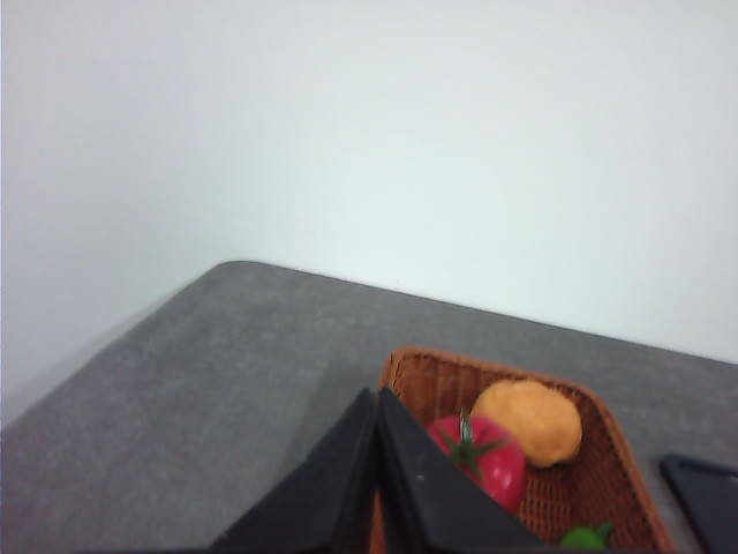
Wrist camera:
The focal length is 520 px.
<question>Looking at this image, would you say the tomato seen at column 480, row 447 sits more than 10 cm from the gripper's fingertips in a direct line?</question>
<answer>Yes</answer>
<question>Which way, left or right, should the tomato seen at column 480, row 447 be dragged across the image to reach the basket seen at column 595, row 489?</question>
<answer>right</answer>
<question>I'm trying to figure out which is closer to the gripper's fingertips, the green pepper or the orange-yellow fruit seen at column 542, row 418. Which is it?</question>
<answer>green pepper</answer>
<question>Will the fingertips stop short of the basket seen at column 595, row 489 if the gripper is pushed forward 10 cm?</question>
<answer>Yes</answer>
